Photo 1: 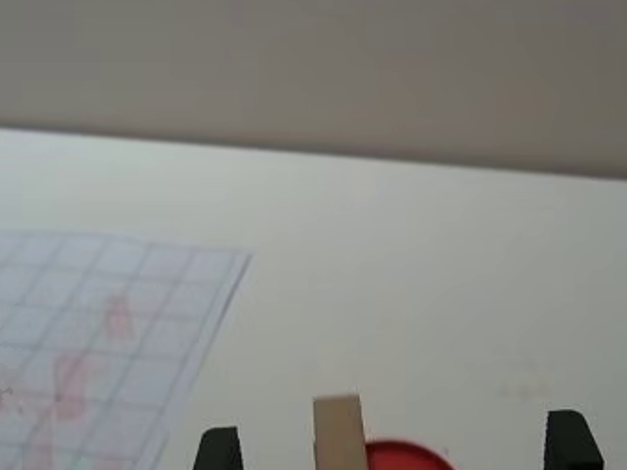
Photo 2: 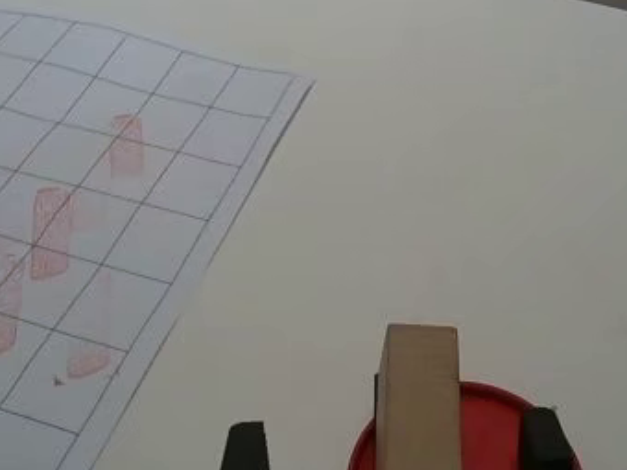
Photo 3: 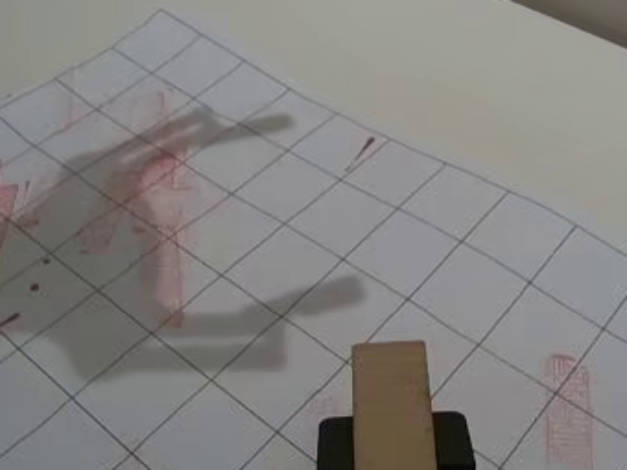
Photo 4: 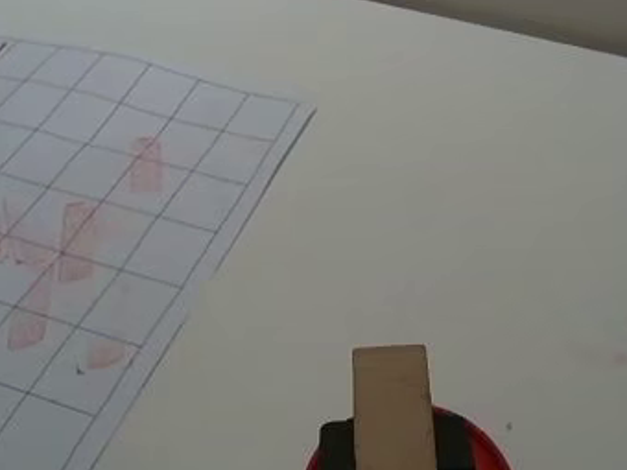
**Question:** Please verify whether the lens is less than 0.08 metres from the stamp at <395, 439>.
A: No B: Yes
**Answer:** A

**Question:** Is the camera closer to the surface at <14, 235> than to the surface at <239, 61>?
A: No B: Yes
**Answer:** B

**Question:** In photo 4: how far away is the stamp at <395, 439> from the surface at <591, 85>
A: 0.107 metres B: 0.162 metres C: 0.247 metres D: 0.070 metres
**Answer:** C

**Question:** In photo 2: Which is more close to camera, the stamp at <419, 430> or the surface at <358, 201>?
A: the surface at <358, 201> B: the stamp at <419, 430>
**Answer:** B

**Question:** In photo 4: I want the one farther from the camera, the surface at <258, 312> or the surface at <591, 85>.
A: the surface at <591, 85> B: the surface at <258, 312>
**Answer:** A

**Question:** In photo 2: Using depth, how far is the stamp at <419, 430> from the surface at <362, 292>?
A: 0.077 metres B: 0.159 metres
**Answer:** A

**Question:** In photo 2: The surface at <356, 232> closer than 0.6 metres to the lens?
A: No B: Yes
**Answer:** B

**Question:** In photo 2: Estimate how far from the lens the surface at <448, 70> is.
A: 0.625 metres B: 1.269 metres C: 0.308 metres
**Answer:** C

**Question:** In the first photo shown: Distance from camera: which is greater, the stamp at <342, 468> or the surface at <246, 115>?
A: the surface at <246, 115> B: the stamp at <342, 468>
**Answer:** A

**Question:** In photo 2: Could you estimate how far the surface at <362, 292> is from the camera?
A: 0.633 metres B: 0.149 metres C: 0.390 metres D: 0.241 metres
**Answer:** D

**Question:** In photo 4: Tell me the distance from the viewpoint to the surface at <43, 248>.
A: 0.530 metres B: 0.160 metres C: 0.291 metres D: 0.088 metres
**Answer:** C

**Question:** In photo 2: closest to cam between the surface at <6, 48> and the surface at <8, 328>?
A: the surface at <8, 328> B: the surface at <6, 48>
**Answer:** A

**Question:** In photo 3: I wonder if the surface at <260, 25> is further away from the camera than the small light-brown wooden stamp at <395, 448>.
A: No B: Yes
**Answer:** B

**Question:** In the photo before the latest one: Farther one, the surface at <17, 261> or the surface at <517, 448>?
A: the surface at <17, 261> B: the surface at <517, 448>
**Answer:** A

